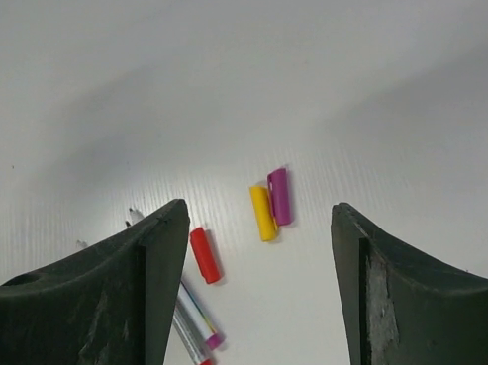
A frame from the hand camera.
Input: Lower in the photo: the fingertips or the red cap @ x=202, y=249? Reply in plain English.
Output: The red cap @ x=202, y=249 is lower in the photo.
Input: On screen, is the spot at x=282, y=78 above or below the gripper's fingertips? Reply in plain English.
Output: In the picture, the spot at x=282, y=78 is above the gripper's fingertips.
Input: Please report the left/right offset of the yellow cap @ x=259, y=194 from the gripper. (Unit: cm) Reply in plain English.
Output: The side offset from the fingertips to the yellow cap @ x=259, y=194 works out to 0.8 cm left.
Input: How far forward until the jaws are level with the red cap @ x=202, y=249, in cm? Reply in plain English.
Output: Along where the gripper points, the separation between its tips and the red cap @ x=202, y=249 is 5.2 cm.
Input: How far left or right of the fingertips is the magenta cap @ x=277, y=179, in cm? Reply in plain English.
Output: Relative to the jaws, the side-to-side position of the magenta cap @ x=277, y=179 is 0.5 cm right.
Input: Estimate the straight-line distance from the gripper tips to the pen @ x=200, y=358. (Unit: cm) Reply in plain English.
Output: Right now, the pen @ x=200, y=358 is 17.8 cm from the gripper tips.
